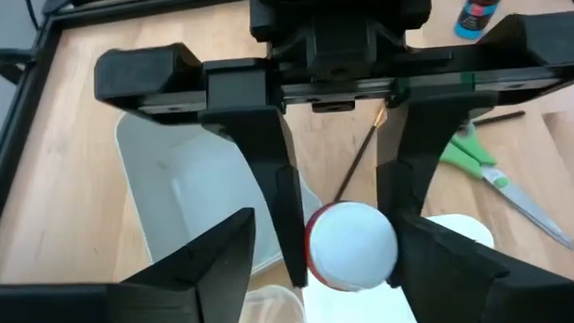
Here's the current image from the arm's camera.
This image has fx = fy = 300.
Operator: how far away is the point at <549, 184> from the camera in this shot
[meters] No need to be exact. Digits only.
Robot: 0.29
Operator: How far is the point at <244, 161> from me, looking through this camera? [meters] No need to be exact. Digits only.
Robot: 0.35
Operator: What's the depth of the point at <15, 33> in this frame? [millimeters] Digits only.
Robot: 488
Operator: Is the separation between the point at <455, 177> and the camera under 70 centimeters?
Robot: Yes.
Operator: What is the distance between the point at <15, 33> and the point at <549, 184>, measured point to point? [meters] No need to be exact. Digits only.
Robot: 0.75
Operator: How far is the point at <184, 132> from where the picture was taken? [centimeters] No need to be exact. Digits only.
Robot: 36
